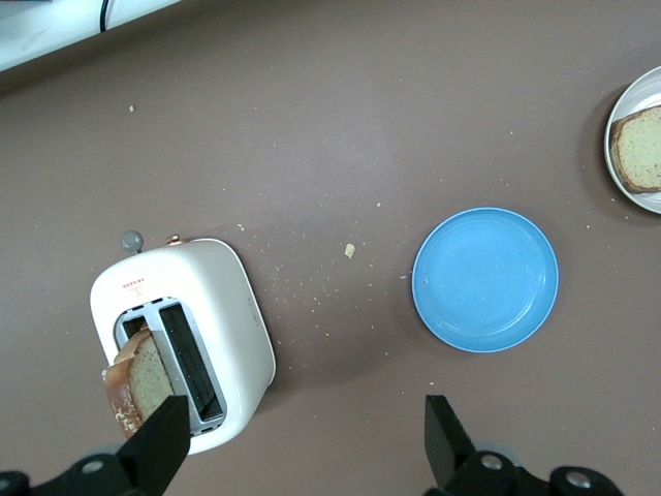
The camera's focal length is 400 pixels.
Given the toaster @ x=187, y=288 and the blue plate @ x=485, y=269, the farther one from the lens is the blue plate.
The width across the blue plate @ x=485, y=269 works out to 19.7 cm.
